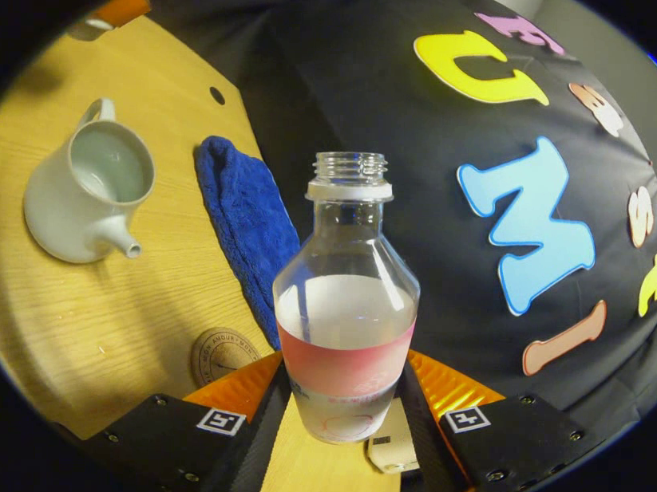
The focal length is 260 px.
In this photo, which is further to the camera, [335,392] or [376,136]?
[376,136]

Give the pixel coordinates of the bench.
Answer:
(93,308)

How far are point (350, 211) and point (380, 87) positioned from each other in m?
0.54

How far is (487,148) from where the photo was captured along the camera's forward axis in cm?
41.0

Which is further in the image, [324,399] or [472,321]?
[472,321]

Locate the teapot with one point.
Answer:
(83,188)

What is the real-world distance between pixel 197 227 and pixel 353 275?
0.722ft

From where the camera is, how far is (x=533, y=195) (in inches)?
15.43

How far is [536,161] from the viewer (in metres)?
0.39

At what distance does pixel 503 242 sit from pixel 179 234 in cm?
52.2

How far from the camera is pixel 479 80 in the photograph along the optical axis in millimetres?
392

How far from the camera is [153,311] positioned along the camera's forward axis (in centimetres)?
15.4

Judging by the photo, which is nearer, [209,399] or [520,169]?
[209,399]

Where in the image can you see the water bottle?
[346,299]

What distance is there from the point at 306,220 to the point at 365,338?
1.429 ft

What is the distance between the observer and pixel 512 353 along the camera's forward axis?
0.41 m

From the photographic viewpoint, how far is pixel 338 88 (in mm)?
473

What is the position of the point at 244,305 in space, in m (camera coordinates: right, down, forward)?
(-0.087, 0.070, 0.247)

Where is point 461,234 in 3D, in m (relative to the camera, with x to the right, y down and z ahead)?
(0.248, -0.025, 0.433)

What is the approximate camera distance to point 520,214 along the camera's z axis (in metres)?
0.40
